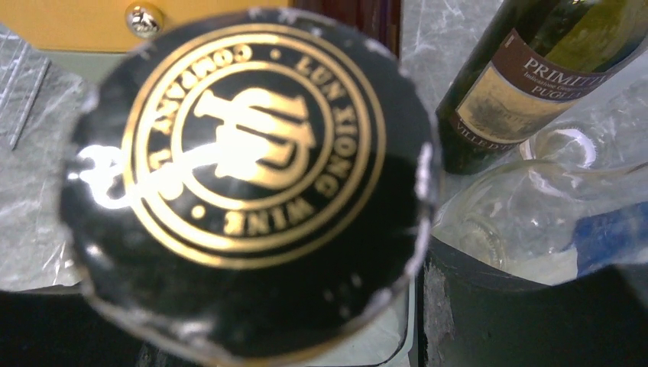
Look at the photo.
[request] Quick one: pixel column 569, row 159 nearer the lens than pixel column 484, row 43? Return JSON.
[reply] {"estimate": false}
[request] Looking at this photo, what's the depth of pixel column 64, row 86? (in inches) Return JSON.
[reply] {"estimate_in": 14.0}
[request] Report the depth value at pixel column 27, row 324. (in inches) Return JSON.
[reply] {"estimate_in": 1.9}
[request] Can you see whether pixel column 102, row 257 or pixel column 471, row 267 is farther from the camera? Return JSON.
[reply] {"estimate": "pixel column 471, row 267"}
[request] distance from camera to pixel column 361, row 17? (in inches) Return JSON.
[reply] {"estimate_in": 5.1}
[request] From pixel column 484, row 43, how far is pixel column 471, row 267? (in inches) Return JSON.
[reply] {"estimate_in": 6.9}
